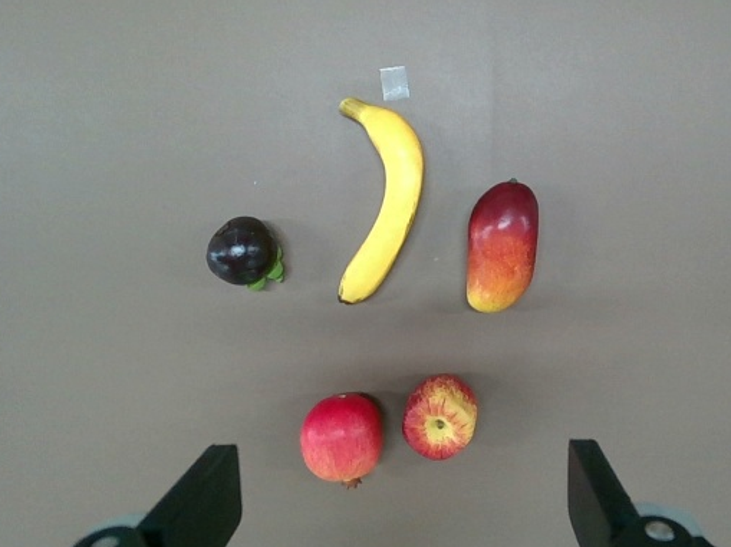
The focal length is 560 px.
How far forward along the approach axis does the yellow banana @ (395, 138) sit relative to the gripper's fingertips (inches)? 14 inches from the fingertips.
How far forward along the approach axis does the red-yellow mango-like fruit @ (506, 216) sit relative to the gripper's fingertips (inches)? 13 inches from the fingertips.
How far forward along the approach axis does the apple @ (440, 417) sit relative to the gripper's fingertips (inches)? 13 inches from the fingertips.
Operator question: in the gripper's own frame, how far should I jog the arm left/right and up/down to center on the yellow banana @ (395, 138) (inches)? You'd move 1 inch to the left and 5 inches up.
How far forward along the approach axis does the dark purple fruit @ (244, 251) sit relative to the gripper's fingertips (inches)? 13 inches from the fingertips.
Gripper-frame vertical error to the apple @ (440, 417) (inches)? The TCP, moving up or down in gripper coordinates to center on the apple @ (440, 417), needs to go 5 inches down.
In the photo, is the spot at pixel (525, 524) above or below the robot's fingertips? In the photo, the spot at pixel (525, 524) is below the robot's fingertips.
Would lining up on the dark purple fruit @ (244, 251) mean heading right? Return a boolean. False
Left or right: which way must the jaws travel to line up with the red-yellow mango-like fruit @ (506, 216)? Right.
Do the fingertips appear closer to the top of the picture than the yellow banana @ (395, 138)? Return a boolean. False.
